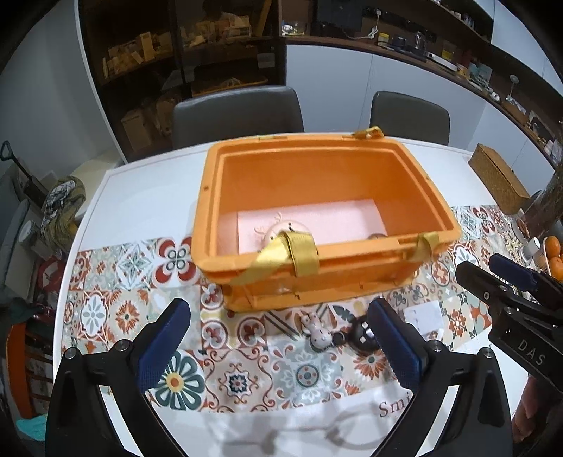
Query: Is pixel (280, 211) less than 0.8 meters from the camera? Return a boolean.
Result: True
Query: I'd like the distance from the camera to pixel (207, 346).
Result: 0.260 meters
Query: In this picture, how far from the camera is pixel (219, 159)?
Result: 0.268 meters
